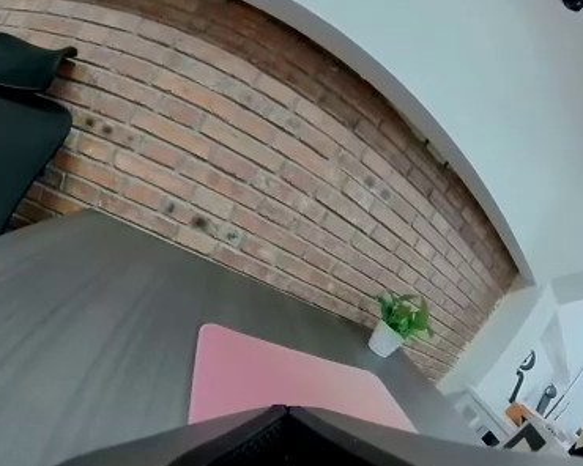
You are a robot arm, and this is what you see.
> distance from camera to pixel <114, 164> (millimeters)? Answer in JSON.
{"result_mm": 568}
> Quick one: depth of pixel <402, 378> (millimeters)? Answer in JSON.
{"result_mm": 567}
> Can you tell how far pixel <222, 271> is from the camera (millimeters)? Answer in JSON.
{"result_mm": 639}
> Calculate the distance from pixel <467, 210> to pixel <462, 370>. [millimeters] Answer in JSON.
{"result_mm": 929}
